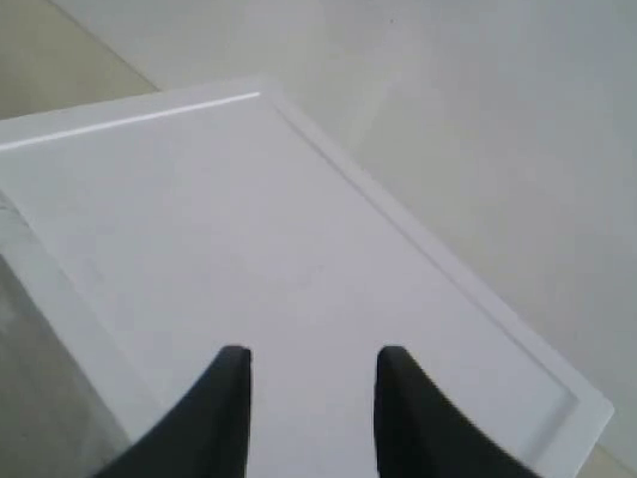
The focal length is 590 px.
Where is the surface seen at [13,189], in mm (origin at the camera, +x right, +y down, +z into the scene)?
(-163, -26, 319)

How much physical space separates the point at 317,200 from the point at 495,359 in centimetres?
15.7

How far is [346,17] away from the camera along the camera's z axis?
564 mm

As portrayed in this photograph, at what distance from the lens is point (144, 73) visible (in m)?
0.77

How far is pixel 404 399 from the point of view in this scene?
0.310 ft

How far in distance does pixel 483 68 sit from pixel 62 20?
585 mm

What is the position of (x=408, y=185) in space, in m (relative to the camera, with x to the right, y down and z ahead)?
(0.094, -0.056, 0.608)

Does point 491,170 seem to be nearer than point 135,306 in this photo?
No

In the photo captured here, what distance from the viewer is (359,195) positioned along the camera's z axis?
0.44 metres

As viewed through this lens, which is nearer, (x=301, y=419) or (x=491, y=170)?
(x=301, y=419)

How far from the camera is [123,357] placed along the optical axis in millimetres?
277

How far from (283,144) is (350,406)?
0.700 ft

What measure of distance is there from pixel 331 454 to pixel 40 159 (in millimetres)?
229

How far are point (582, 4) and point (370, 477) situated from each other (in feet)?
1.24

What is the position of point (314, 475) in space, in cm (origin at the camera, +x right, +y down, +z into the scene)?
(-0.2, 10.9, 27.5)

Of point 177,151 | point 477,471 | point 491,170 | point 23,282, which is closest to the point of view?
point 477,471

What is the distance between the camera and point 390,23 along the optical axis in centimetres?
54.2

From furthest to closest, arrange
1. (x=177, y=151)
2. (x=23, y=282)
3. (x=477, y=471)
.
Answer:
(x=177, y=151) → (x=23, y=282) → (x=477, y=471)

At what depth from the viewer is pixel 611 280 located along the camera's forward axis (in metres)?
0.53

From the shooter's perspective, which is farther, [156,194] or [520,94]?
[520,94]

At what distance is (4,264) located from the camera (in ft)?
0.95

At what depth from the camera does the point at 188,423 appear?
85 mm

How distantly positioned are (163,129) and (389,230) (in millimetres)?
171
